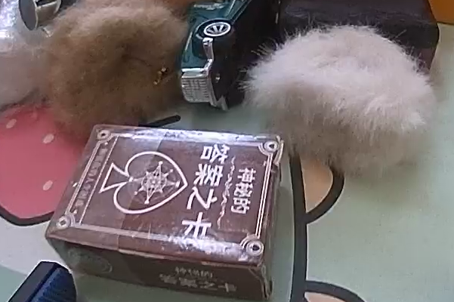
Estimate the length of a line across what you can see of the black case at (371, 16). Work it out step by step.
Real size ≈ 5.8 cm
Opposite edges: (279, 1), (438, 28)
Apparent size = √((438 − 279)² + (28 − 1)²) = 161 px
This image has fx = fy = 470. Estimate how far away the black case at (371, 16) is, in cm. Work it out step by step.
Distance from the camera = focal length × real size ÷ apparent size = 470 × 5.8 ÷ 161 = 16.9 cm
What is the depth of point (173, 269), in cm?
10.6
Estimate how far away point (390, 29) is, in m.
0.158
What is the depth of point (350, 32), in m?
0.151
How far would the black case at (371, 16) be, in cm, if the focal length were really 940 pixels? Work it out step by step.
Distance from the camera = focal length × real size ÷ apparent size = 940 × 5.8 ÷ 161 = 33.9 cm
